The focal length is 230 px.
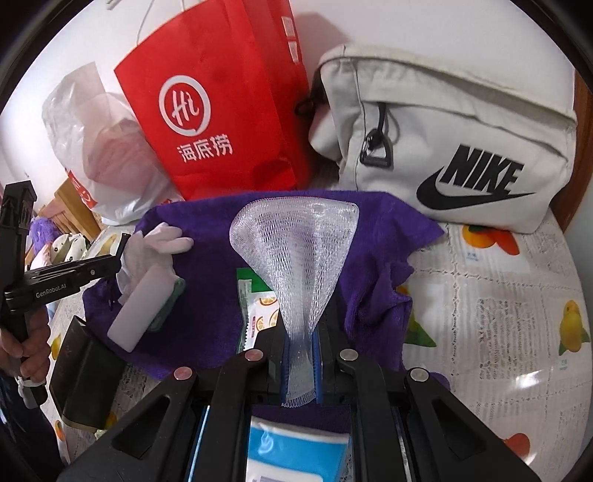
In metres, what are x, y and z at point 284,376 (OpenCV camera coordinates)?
(-0.006, 0.043, 0.070)

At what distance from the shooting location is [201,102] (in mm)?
195

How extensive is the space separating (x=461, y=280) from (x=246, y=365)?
202 mm

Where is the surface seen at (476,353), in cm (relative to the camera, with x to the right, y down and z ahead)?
(14.3, 8.3, 13.3)

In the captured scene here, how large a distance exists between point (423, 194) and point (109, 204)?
0.47 metres

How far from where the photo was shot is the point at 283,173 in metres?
0.26

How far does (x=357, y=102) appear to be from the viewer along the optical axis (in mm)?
181

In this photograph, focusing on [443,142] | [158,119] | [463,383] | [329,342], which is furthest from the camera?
[158,119]

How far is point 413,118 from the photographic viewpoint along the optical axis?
15.7 centimetres

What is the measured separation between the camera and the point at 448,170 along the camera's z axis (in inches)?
6.58

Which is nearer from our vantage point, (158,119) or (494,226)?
(494,226)

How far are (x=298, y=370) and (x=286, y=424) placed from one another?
3.1 centimetres

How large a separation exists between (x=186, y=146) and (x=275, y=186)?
13.6 cm

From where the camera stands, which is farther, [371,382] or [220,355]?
[220,355]

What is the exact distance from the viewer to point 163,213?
0.29 metres

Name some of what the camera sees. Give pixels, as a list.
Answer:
- foam mesh sleeve (297, 252)

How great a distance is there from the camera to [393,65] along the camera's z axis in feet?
0.45

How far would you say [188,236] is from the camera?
0.28 metres
